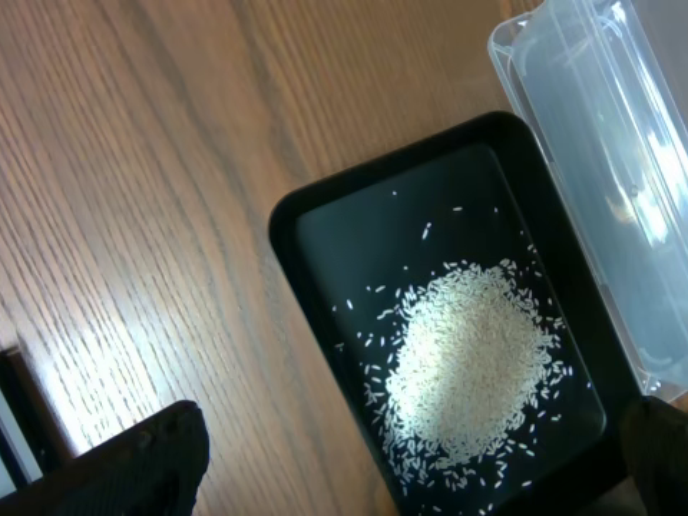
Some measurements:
- What distance separates the black tray at <349, 222> from the camera? I need it in centimetres.
- Approximately 31.2 cm.
- In the left-right direction, how far is the black tray at <349, 222> from the fingers? I need it in centimetres.
- 4.2 cm left.
